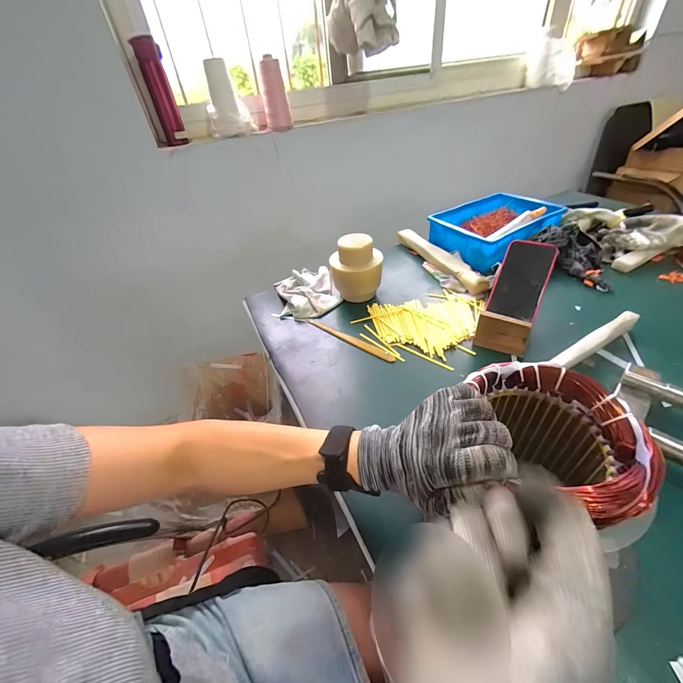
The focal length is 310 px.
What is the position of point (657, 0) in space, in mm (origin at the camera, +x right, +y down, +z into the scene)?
(1218, -1314, 1213)

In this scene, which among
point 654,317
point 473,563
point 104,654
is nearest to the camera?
point 473,563

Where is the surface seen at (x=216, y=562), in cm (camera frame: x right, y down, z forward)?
(-21.1, 37.3, 53.0)

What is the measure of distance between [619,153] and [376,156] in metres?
1.16

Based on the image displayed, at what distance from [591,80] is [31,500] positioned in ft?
6.40

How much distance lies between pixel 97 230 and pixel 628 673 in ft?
6.98

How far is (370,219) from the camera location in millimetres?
1676

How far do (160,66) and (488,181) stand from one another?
1458mm

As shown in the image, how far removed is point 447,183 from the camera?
1.57 meters

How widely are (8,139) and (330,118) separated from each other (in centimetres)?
130.7

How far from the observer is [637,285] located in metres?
0.64

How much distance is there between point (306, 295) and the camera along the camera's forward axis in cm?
66.7

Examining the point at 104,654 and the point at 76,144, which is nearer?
the point at 104,654

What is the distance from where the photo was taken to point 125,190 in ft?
4.70

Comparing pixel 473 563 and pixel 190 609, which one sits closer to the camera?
pixel 473 563

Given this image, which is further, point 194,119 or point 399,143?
point 399,143

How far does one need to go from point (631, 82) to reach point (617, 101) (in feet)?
0.21

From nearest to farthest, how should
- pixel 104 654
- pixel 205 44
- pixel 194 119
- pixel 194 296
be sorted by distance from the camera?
pixel 104 654 < pixel 205 44 < pixel 194 119 < pixel 194 296

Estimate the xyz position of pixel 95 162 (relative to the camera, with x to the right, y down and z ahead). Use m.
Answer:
(-1.035, -0.753, 1.324)

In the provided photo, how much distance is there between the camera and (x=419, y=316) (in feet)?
2.02

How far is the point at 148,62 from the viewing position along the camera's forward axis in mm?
723

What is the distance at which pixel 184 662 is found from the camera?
0.33 m

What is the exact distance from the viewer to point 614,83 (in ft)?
4.17
